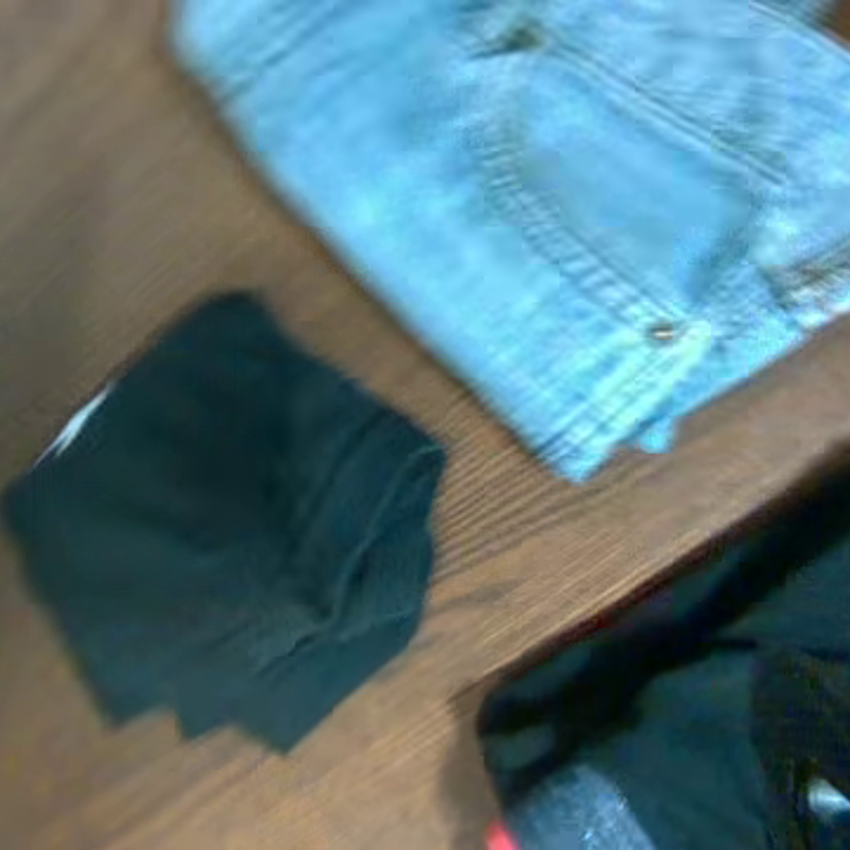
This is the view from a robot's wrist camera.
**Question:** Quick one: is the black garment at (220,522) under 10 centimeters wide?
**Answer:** No.

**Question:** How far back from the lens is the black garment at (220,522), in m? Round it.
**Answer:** The black garment at (220,522) sits about 0.29 meters away.

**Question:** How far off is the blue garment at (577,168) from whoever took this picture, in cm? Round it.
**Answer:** Roughly 25 centimeters.

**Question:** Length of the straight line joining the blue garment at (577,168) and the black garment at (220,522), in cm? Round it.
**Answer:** Around 18 centimeters, point to point.

